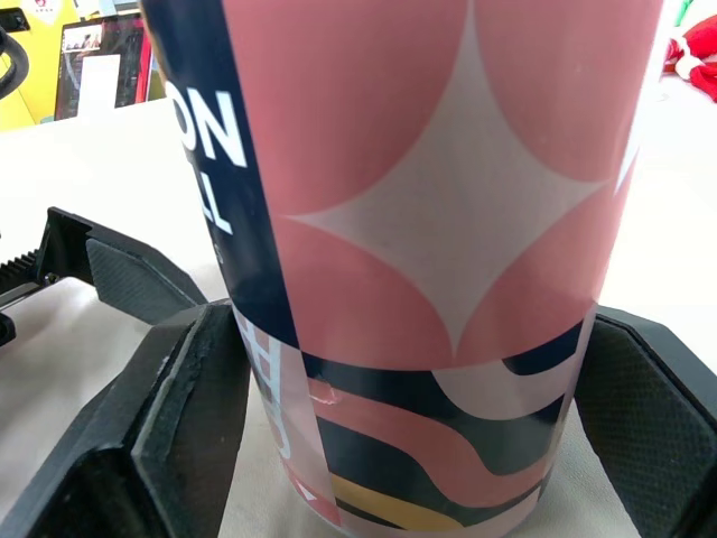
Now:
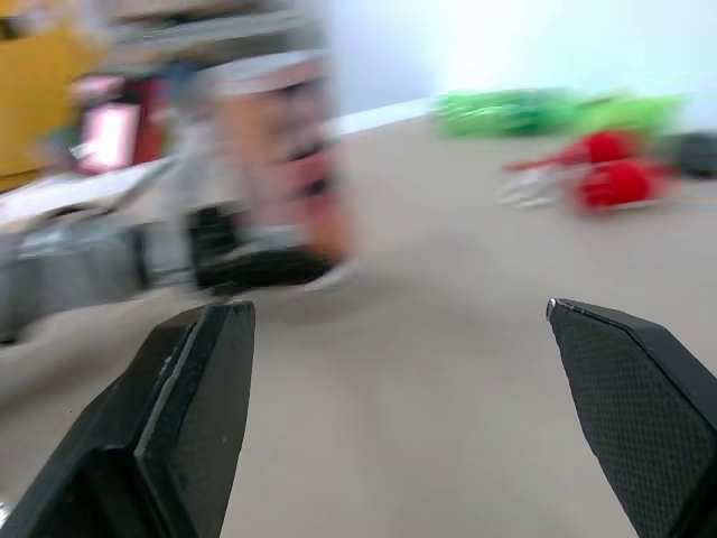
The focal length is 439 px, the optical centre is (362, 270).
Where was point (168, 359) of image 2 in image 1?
on the gripper
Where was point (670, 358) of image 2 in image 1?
on the gripper
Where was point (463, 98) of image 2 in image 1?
hidden
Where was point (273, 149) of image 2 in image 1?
out of view
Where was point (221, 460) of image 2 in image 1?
on the gripper
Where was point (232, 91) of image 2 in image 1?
out of view
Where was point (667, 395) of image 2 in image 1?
on the gripper
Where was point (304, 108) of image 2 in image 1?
out of view
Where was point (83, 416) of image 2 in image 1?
on the gripper
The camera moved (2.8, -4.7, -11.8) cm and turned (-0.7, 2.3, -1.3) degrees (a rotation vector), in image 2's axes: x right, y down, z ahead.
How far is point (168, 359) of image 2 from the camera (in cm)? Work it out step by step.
Same point in image 1: it moves with the camera, so can't triangulate
Estimated depth ≈ 6.5 cm
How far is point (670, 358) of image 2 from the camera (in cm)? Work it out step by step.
Same point in image 1: it moves with the camera, so can't triangulate
Estimated depth ≈ 6.7 cm
